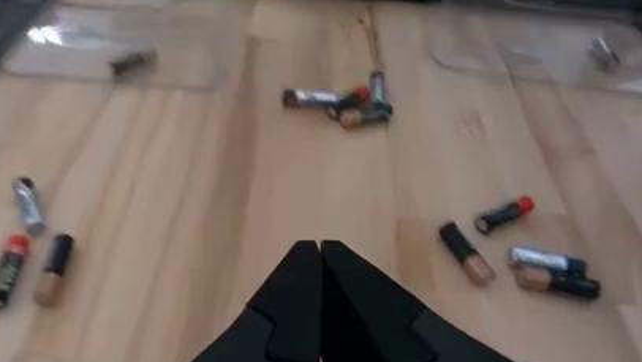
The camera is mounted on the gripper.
Input: Tell me: pixel (13, 176) or pixel (426, 316), which is nearer the camera?
Output: It's pixel (426, 316).
Input: Pixel (592, 318) — depth (centimeters)?
Output: Approximately 34.5cm.
Input: Camera distance of pixel (264, 45) (centimeters)?
Output: It's 54.8cm away.
